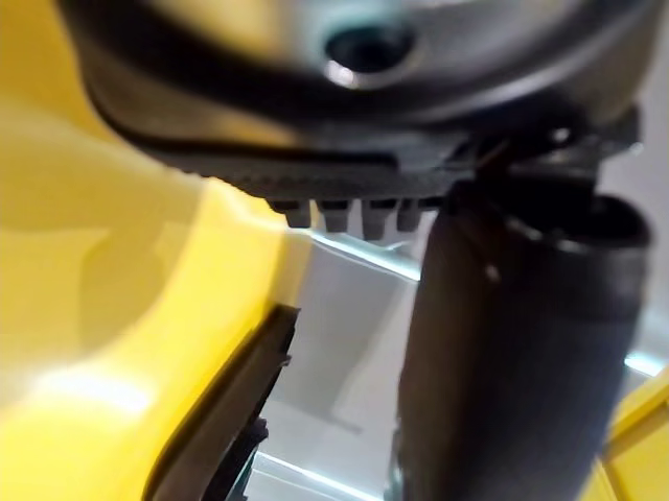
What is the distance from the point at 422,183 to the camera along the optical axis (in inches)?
2.40

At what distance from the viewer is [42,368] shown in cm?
10.0

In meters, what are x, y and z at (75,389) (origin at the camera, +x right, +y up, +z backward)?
(-0.102, -0.045, -0.116)

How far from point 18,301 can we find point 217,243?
10.4 centimetres

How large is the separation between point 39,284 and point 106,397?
0.217ft

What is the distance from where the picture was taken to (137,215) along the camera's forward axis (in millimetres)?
119

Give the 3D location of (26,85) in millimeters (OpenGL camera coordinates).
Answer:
(-72, 41, -68)

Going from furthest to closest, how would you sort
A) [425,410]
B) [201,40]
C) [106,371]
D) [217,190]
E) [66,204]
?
[217,190]
[106,371]
[66,204]
[425,410]
[201,40]

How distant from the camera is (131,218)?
0.12m

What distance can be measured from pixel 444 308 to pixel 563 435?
2.8cm

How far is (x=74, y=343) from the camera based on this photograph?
0.11 meters

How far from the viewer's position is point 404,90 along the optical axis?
0.152 feet

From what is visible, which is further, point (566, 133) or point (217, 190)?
point (217, 190)

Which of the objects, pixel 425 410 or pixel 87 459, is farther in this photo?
pixel 87 459

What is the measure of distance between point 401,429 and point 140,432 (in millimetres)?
166

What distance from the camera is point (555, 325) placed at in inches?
1.89

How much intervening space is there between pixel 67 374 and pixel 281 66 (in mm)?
129

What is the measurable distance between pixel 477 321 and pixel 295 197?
0.05 metres

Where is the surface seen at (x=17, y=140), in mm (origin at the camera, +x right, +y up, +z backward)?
(-78, 30, -71)

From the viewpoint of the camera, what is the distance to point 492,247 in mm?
49

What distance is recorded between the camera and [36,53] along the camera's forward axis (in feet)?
0.22

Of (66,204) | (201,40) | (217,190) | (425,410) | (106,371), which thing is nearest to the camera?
(201,40)

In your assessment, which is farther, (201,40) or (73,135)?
(73,135)
